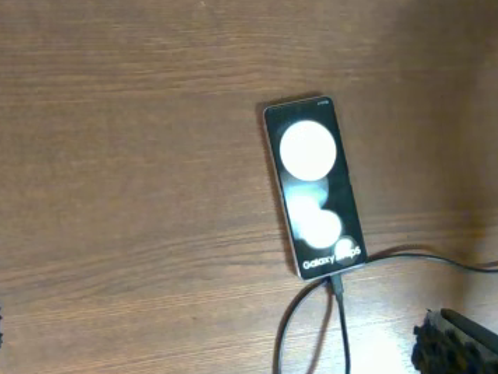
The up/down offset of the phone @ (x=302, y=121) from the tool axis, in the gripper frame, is 0.076 metres down.
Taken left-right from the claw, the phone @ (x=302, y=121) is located 0.080 metres to the right.
